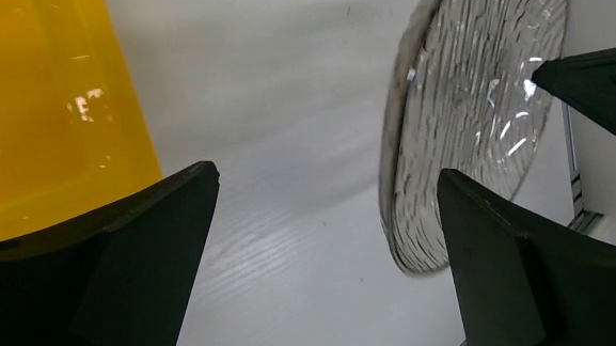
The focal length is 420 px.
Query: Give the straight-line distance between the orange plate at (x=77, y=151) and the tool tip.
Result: 0.134 m
